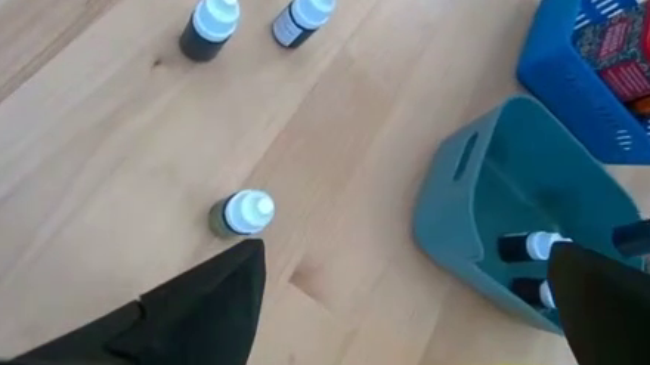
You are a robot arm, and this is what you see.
Is pixel [327, 30] nearer the camera than pixel [573, 266], or is it the reverse? Answer: Pixel [573, 266].
What is the range offset of pixel [148, 49] behind pixel [183, 328]? Answer: Roughly 6.2 inches.
What depth would a depth sensor at the camera report for pixel [402, 200]? Answer: Roughly 11.2 inches.
Which is further off, pixel [67, 71] or pixel [359, 79]? Answer: Pixel [359, 79].
Between pixel [402, 200] and pixel [67, 71], what's the distance? Answer: Roughly 7.1 inches.
